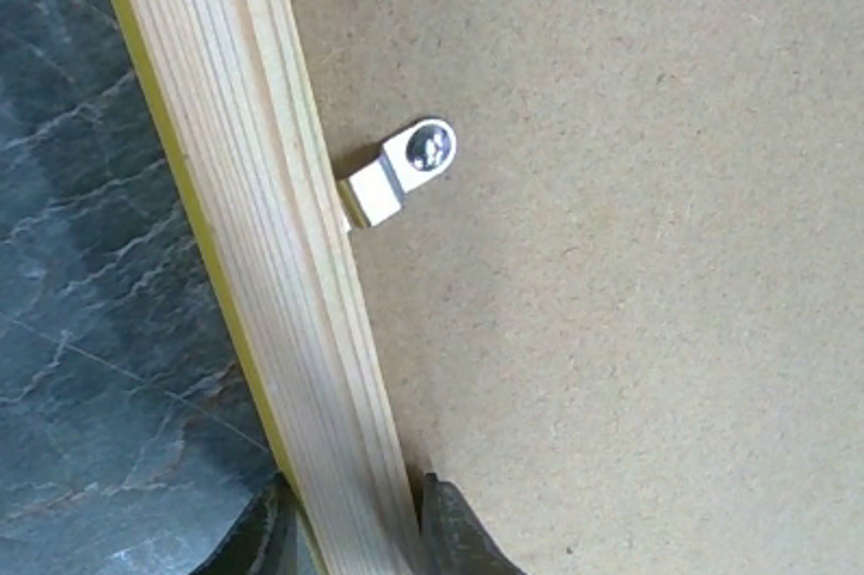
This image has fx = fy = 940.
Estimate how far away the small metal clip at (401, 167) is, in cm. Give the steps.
True span ≈ 1.8 cm
Edge pixels: (348, 215), (448, 125)
Span in the image = √((448 − 348)² + (215 − 125)²) = 135 px
Distance from the camera = focal length × true span ÷ span in the image = 940 × 1.8 ÷ 135 = 12.5 cm
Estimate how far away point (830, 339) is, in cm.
18.1
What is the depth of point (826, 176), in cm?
15.7
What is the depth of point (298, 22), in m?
0.11
